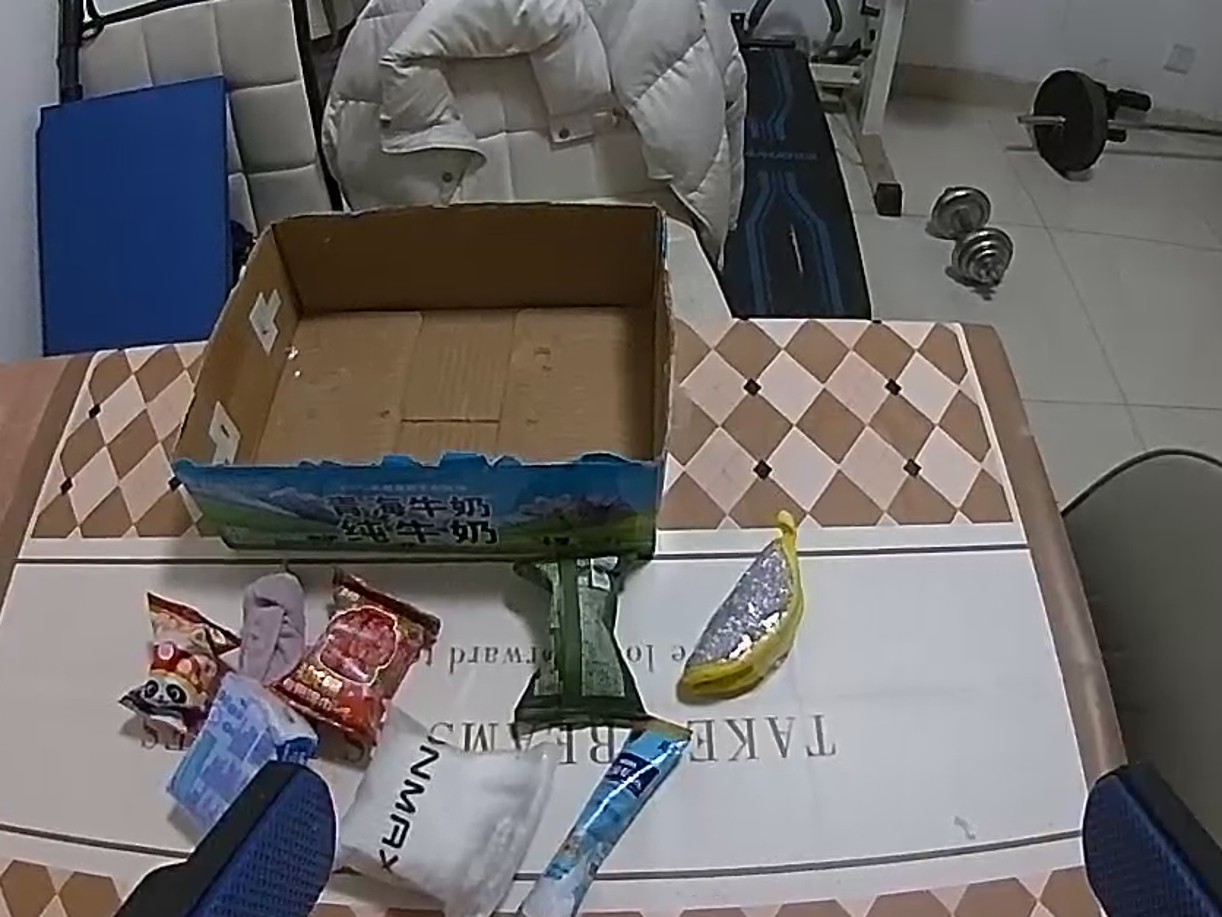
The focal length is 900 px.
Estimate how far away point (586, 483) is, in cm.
55.4
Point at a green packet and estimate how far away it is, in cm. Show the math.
Position in the image: (588, 682)
Edges: (564, 561), (580, 725)
Span in the image = √((580 - 564)² + (725 - 561)²) = 165 px
Physical span ≈ 10.4 cm
Distance = focal length · physical span / span in the image = 900 · 10.4 / 165 = 56.7 cm
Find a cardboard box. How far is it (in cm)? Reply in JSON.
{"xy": [410, 385], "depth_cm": 69.8}
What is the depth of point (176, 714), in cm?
51.8
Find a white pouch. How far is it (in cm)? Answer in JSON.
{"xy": [442, 821], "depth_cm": 46.5}
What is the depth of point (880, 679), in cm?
59.1
